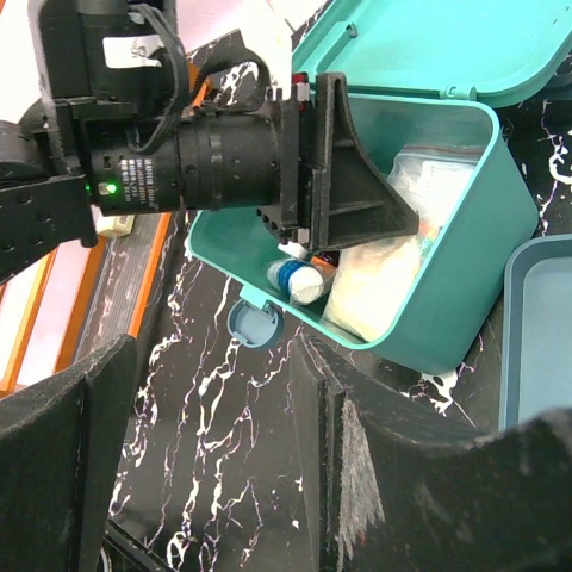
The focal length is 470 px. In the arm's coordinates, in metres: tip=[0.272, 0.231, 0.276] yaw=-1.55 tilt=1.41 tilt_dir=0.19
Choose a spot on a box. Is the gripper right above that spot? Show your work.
Box: at (434, 94)
Going straight down, the gripper lands at: (485, 434)
Offset right in the image ≈ 0.052 m, ignoring height (the point only appears left of the landing spot because of the viewpoint)
Offset up in the image ≈ 0.184 m
Image right, in the arm's axes = (cos(yaw), sin(yaw)) = (cos(-1.55), sin(-1.55)) = (0.021, -1.000)
Image up, in the arm's axes = (-sin(yaw), cos(yaw)) = (1.000, 0.021)
Move = offset right × image right + offset up × image up = 0.052 × (0.021, -1.000) + 0.184 × (1.000, 0.021) = (0.185, -0.048) m
Goal = tip + move = (0.272, 0.231) + (0.185, -0.048) = (0.457, 0.183) m
Distance to move = √(0.185² + (-0.048)²) = 0.191 m
Lined up (within 0.02 m)? 0.191 ≥ 0.02, so no
